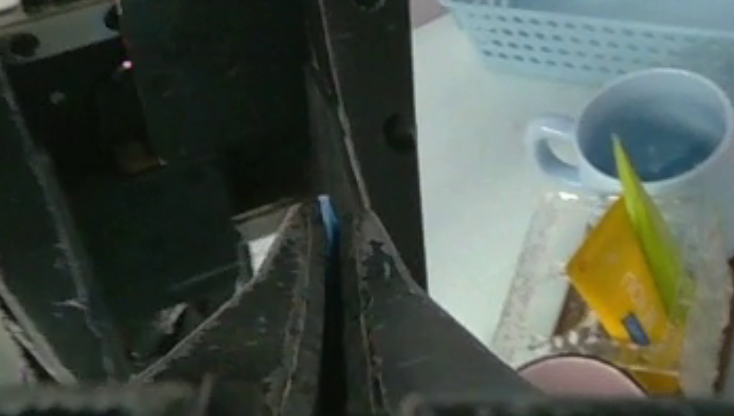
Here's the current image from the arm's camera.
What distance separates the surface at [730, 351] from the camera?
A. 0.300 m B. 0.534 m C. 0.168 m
B
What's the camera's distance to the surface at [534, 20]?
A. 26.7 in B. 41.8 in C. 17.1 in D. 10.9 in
A
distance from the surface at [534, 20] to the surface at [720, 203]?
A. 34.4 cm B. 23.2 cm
B
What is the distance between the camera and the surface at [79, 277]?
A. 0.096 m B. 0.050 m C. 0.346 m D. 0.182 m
D
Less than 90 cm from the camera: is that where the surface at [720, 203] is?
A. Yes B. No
A
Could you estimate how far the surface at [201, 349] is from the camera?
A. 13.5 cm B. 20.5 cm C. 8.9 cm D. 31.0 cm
C
